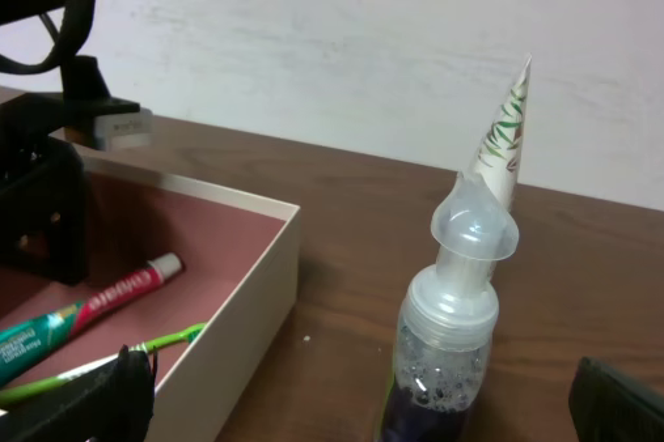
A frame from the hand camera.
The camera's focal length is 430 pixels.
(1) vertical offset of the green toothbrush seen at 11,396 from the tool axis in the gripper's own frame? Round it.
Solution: 5in down
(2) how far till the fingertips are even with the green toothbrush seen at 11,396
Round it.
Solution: 5in
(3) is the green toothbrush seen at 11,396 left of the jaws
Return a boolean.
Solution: true
